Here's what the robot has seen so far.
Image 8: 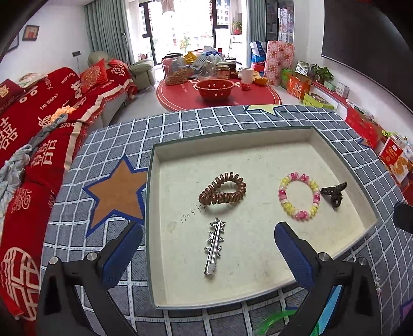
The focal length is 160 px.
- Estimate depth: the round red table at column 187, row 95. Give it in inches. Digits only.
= 29.1
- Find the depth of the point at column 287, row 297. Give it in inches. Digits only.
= 4.5
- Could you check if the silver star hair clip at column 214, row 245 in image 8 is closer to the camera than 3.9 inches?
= No.
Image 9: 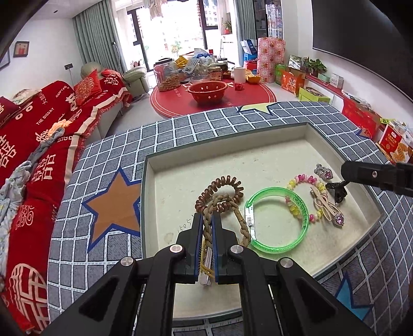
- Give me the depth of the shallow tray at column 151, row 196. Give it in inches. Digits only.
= 7.9
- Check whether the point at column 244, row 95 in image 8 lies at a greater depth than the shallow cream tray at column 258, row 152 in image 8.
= Yes.
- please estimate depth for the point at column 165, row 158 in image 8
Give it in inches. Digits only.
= 9.5
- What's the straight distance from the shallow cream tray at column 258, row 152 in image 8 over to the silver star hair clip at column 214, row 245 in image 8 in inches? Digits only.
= 6.4
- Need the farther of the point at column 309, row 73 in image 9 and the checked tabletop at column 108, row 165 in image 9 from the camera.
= point at column 309, row 73 in image 9
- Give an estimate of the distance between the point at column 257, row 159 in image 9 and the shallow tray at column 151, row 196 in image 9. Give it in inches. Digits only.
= 6.4
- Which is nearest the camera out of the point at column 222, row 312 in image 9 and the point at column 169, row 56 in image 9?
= point at column 222, row 312 in image 9
